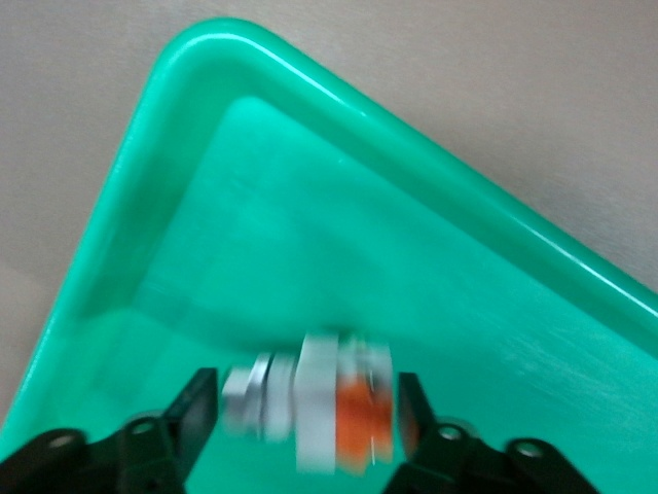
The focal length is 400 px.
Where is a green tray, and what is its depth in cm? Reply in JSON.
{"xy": [270, 210], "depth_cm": 16.8}
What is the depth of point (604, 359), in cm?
17.5
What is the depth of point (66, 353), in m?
0.179
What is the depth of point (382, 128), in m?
0.131
